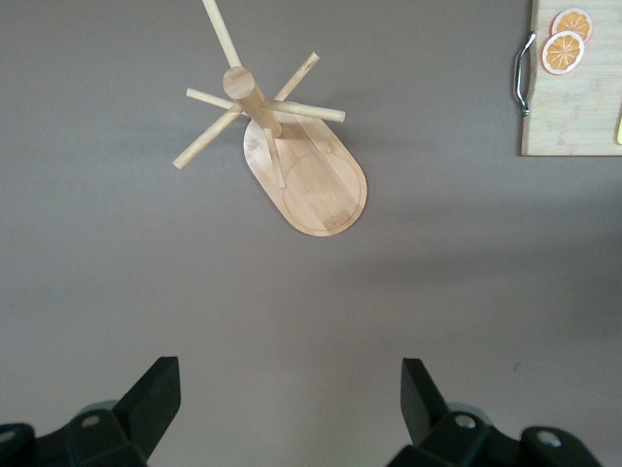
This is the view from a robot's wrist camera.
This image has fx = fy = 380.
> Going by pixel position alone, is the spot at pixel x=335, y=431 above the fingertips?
No.
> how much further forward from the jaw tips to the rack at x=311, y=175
Looks like 42.2 cm.
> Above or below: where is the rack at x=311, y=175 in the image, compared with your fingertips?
In the image, the rack at x=311, y=175 is above the fingertips.
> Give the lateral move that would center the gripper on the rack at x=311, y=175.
I'd say 0.6 cm right.
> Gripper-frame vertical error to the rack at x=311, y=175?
Go 12.0 cm up.
